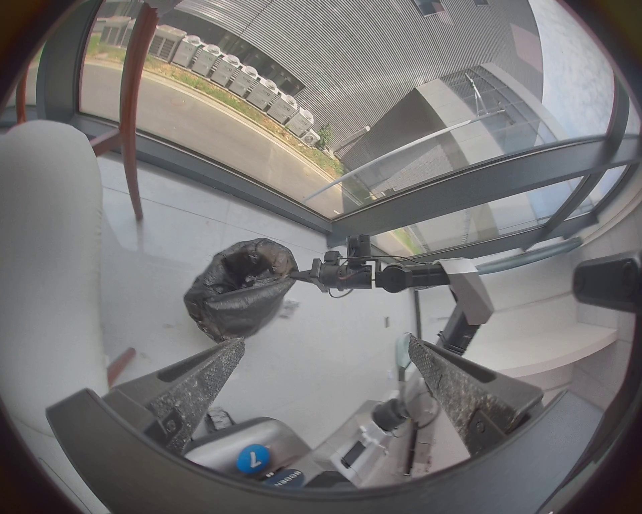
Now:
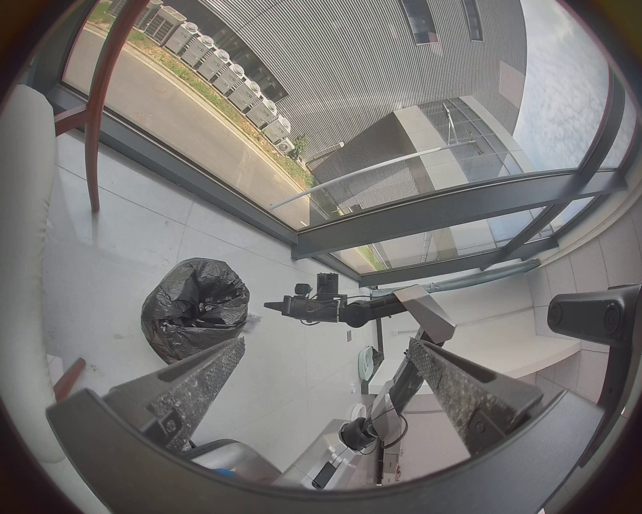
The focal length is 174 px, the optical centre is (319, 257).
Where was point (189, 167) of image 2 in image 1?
[221, 169]
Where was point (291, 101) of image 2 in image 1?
[309, 93]
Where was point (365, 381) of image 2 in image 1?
[402, 368]
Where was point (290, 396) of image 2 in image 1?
[328, 380]
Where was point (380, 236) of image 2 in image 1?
[414, 217]
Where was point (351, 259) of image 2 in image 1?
[388, 244]
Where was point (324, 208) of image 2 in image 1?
[357, 194]
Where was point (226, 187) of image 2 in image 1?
[258, 183]
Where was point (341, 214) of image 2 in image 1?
[374, 199]
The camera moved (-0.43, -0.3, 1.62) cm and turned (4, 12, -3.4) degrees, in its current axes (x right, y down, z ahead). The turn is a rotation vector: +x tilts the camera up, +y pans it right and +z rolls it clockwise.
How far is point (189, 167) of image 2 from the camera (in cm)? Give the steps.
Match in image 1: (221, 169)
Lens distortion: too large to triangulate
Estimated depth ~ 51.2 cm
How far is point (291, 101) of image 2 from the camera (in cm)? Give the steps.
Match in image 1: (309, 93)
Lens distortion: too large to triangulate
Estimated depth ~ 37.6 cm
